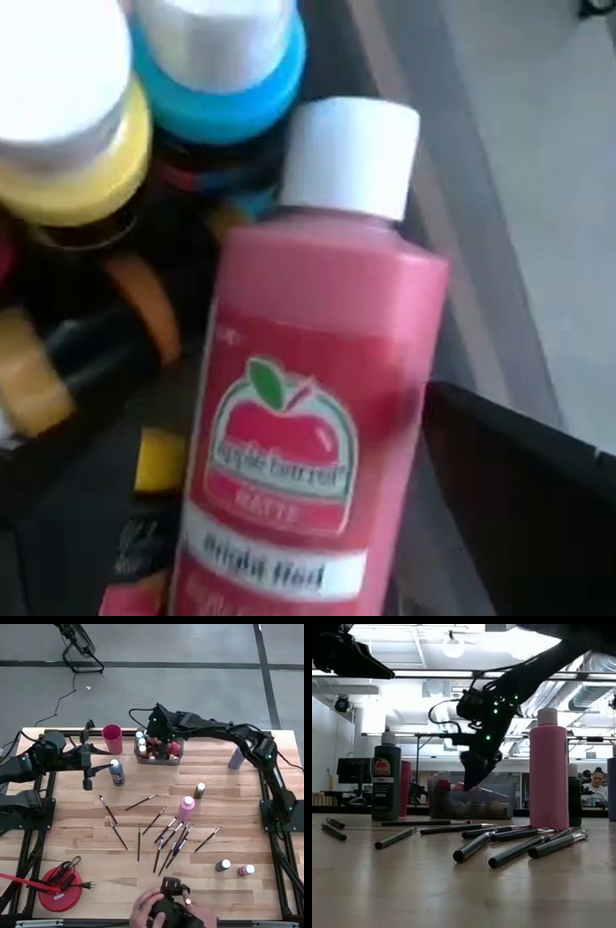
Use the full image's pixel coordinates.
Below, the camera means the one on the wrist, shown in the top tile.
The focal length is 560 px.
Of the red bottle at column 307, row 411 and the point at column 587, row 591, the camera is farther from the red bottle at column 307, row 411.
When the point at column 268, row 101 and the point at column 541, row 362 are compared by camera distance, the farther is the point at column 541, row 362.
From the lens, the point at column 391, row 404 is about 10 cm away.
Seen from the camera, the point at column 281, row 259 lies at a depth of 10 cm.
